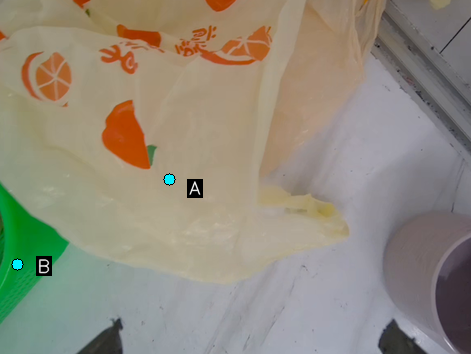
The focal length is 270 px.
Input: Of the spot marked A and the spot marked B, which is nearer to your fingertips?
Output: spot marked A
